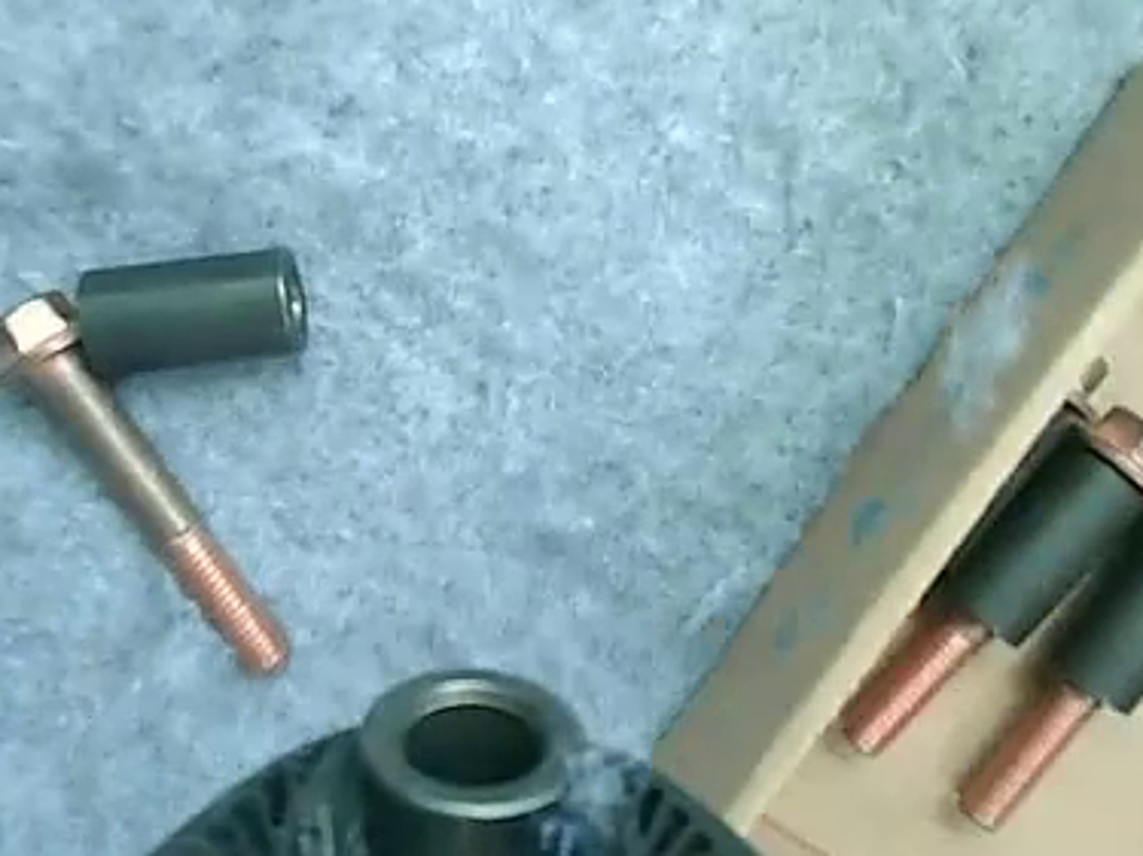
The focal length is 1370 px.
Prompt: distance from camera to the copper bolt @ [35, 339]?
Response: About 8.8 inches from the camera.

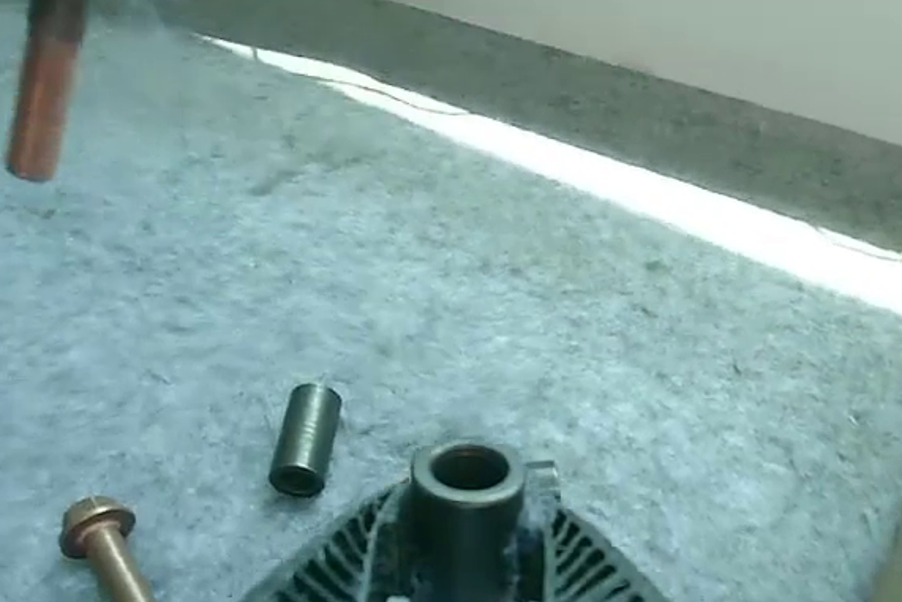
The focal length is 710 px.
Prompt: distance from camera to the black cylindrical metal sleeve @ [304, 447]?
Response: About 9.0 inches from the camera.

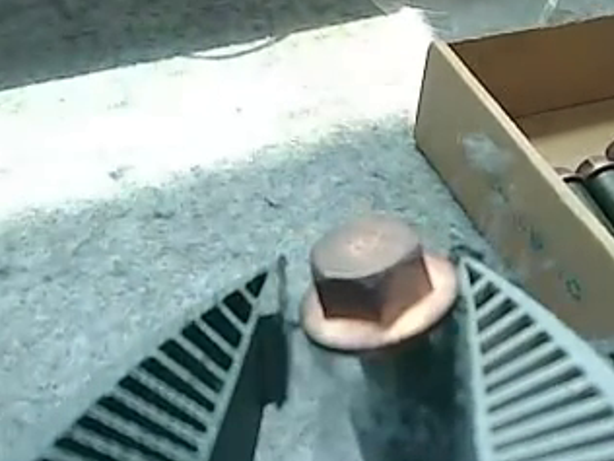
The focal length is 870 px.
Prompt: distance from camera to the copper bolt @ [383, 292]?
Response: About 4.2 inches from the camera.

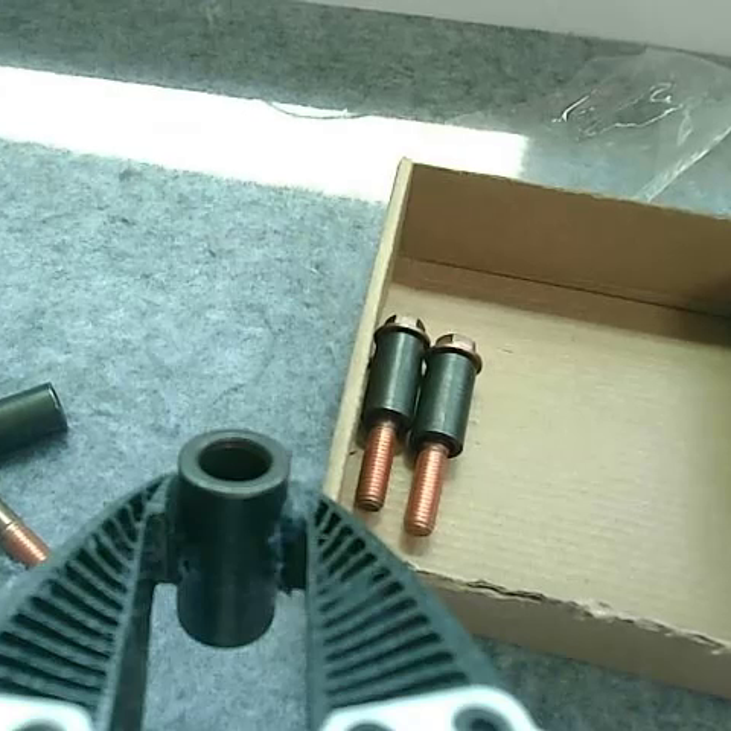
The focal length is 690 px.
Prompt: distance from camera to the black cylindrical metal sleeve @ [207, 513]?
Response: About 4.3 inches from the camera.

